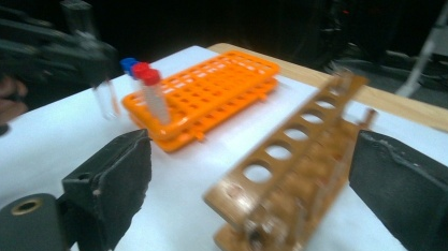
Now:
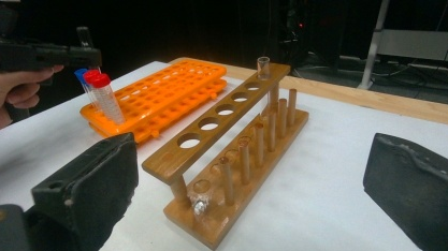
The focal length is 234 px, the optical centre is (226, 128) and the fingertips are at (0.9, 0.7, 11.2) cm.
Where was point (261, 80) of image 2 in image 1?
[334, 95]
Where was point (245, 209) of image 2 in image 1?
[306, 250]
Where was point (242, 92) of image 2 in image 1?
[314, 109]
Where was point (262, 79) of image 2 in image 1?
[334, 93]
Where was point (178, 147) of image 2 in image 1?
[247, 179]
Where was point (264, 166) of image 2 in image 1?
[329, 198]
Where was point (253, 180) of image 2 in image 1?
[316, 215]
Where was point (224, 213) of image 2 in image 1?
out of view
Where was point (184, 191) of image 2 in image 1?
[241, 223]
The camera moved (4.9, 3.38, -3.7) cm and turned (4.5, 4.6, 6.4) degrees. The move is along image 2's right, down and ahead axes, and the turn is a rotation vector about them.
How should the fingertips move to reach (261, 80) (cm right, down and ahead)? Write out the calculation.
In image 1: (334, 95)
Lens distortion: small
Without the rotation = (334, 95) rotated by (-4.5, -4.6, -6.4) degrees = (308, 104)
Disparity in x = 308 - 261 = 47 px
Pixels from centre = 308 - 226 = 82 px
Depth = (focal length · move right - pixels from centre · move ahead) / disparity = (234 · 4.9 - 82 · (-3.7)) / 47 = (1146.6 - (-303.4)) / 47 = 1450 / 47 = 30.9 cm
Right of the camera = (x - centre x) · depth / focal length = (261 - 226) · 30.9 / 234 = 4.6 cm
Down from the camera = (y - centre y) · depth / focal length = (80 - 128) · 30.9 / 234 = -6.3 cm
From the fingertips = (right, down, depth) - fingertips = (4.6, -6.3, 30.9) - (0.9, 0.7, 11.2) = (3.7, -7.0, 19.7) cm
Would closing now pinch that exact spot? no
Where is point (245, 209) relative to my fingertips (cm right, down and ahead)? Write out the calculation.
In image 1: (306, 250)
Lens distortion: small
Without the rotation = (306, 250) rotated by (-4.5, -4.6, -6.4) degrees = (303, 262)
Disparity in x = 303 - 245 = 58 px
Pixels from centre = 303 - 226 = 77 px
Depth = (focal length · move right - pixels from centre · move ahead) / disparity = (234 · 4.9 - 77 · (-3.7)) / 58 = (1146.6 - (-284.9)) / 58 = 1431.5 / 58 = 24.7 cm
Right of the camera = (x - centre x) · depth / focal length = (245 - 226) · 24.7 / 234 = 2.0 cm
Down from the camera = (y - centre y) · depth / focal length = (209 - 128) · 24.7 / 234 = 8.6 cm
From the fingertips = (right, down, depth) - fingertips = (2.0, 8.6, 24.7) - (0.9, 0.7, 11.2) = (1.1, 7.9, 13.5) cm
Would closing now pinch that exact spot? no
